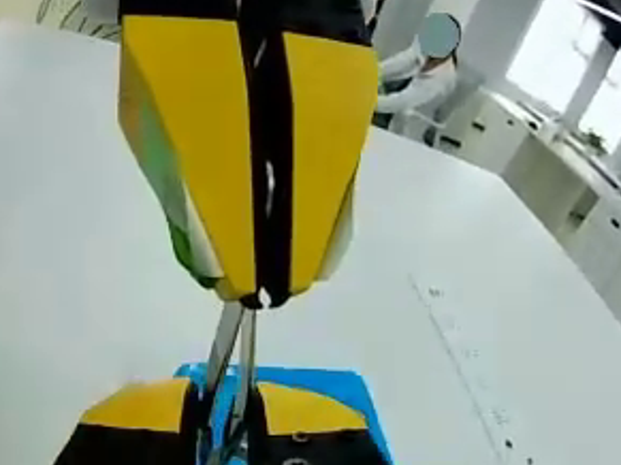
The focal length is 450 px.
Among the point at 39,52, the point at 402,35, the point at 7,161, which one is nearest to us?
the point at 7,161

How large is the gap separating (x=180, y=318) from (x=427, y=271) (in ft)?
1.082

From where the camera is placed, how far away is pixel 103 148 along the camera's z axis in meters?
0.423

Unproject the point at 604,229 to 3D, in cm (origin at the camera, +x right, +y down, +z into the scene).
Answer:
(169.3, 3.7, 217.5)

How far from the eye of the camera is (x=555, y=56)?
463.3 centimetres

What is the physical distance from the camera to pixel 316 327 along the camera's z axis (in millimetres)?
377

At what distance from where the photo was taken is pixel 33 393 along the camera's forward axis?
0.209 m

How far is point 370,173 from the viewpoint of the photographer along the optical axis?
700mm

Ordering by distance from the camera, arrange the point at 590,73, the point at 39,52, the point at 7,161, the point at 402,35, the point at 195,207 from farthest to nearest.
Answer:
the point at 590,73 > the point at 402,35 > the point at 39,52 > the point at 7,161 > the point at 195,207

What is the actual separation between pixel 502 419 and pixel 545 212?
3055mm

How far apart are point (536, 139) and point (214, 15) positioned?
3201mm

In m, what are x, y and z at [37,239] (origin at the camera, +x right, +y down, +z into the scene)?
(-0.201, 0.010, 0.292)

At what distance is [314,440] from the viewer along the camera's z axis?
3.39 inches

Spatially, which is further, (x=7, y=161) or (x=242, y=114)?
(x=7, y=161)

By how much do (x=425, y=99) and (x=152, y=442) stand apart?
228.9cm

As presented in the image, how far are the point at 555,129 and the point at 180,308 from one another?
3.341 meters

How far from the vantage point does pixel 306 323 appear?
1.226ft

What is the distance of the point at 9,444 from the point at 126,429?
0.171 m

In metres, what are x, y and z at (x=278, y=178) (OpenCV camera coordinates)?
(-0.005, -0.009, 0.076)

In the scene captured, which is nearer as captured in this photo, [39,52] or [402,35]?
[39,52]

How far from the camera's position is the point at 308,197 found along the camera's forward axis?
74 mm

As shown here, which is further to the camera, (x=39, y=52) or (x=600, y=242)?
(x=600, y=242)

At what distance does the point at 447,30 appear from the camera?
2.090 m
